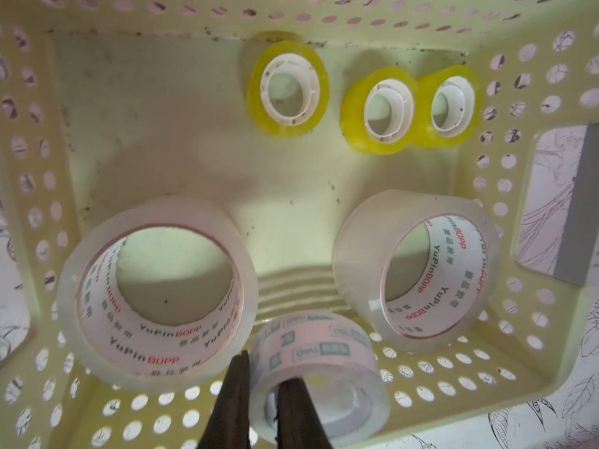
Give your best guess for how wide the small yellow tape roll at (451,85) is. 4.3 centimetres
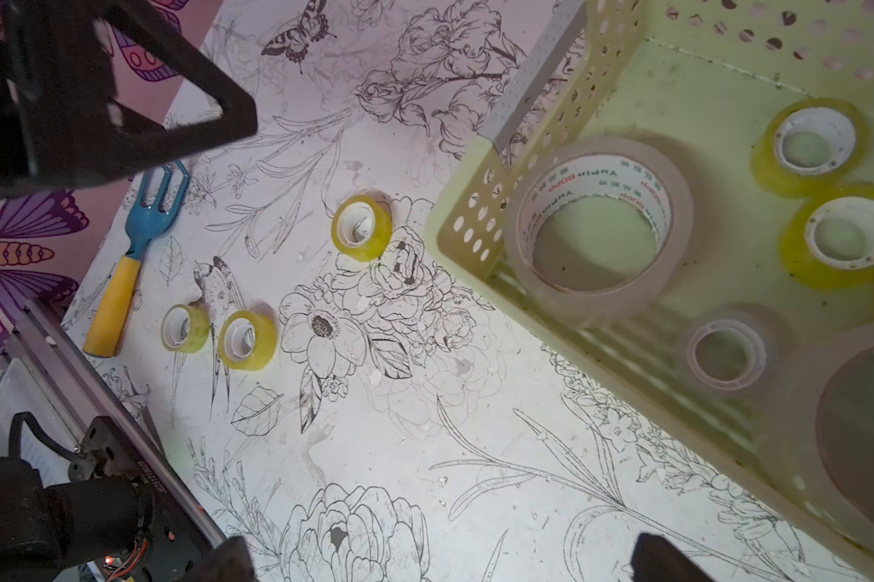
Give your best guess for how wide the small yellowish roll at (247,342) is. 5.2 centimetres
